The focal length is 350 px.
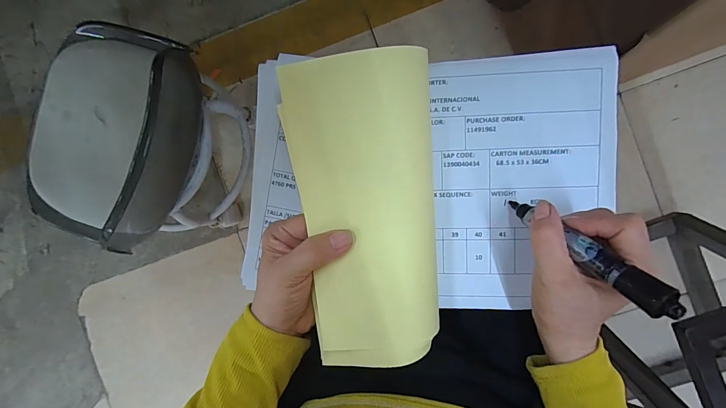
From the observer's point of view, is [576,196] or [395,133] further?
[576,196]

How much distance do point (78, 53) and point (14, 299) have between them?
23.52 inches

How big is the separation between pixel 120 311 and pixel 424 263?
768 mm

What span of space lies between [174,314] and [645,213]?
3.241 feet

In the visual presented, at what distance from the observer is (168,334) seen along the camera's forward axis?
77.8 cm

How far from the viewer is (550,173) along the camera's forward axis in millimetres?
297

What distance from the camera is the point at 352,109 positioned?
0.24 metres

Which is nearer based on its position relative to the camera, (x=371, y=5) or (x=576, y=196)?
(x=576, y=196)

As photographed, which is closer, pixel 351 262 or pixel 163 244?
pixel 351 262

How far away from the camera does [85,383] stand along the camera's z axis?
76.1 centimetres

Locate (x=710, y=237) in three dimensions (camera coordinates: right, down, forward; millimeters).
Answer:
(572, 56, 584)

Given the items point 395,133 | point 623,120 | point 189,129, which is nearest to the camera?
point 395,133

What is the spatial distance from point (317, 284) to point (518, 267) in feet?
0.56

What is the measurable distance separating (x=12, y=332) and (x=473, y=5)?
3.881 ft

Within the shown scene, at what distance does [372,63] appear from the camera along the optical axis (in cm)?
23.5

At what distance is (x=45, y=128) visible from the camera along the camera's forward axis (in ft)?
1.78

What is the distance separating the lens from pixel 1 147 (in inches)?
28.91

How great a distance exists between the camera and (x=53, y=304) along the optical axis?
75.0cm

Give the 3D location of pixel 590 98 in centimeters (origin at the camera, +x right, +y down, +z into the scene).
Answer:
(18.7, -8.7, 29.1)

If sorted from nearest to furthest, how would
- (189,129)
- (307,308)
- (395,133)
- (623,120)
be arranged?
(395,133)
(307,308)
(189,129)
(623,120)

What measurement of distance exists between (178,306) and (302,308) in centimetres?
63.4

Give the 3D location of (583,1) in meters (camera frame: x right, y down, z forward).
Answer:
(0.422, -0.388, 0.679)

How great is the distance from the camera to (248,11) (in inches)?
28.26
